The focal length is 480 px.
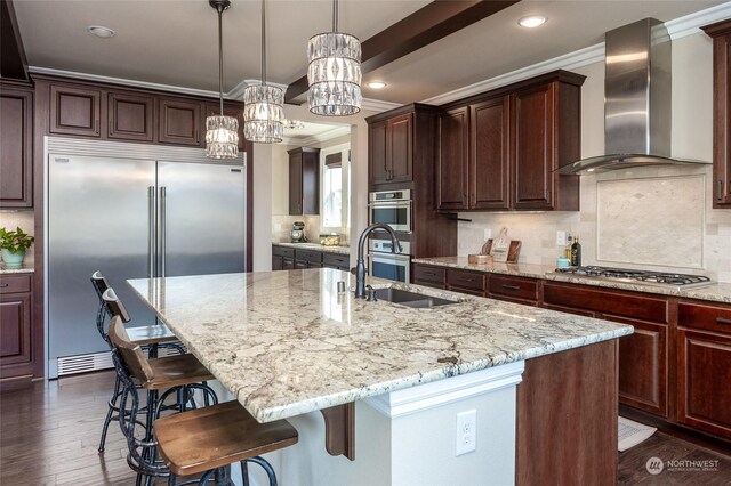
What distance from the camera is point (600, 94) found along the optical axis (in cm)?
366

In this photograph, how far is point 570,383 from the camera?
1594 millimetres

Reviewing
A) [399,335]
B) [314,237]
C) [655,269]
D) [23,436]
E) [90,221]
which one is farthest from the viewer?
[314,237]

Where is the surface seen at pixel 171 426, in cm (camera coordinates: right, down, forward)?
(-59, 56, 145)

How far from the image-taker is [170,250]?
4301 millimetres

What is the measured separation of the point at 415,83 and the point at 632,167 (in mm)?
2112

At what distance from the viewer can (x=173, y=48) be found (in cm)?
358

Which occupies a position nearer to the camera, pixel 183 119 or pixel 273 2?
pixel 273 2

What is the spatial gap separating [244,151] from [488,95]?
2.35 metres

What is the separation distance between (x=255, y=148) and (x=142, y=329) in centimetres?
242

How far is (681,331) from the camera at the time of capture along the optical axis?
8.75 feet

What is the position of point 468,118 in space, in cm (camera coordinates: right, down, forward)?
(95, -116, 441)

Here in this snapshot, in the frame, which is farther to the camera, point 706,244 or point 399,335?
point 706,244

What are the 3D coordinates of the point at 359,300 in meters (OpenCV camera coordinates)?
(-0.03, 0.27, 2.23)

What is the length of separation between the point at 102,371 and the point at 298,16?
329 centimetres

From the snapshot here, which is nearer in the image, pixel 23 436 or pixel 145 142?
pixel 23 436

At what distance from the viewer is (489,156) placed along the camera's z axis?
4.21 metres

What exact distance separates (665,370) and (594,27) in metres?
2.25

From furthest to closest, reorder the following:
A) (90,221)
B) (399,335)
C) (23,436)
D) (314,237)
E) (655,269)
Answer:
(314,237) → (90,221) → (655,269) → (23,436) → (399,335)

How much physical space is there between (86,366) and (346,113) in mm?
3399

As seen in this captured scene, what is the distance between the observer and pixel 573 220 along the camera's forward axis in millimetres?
3861

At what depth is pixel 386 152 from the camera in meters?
4.99

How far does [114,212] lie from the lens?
4.09 m
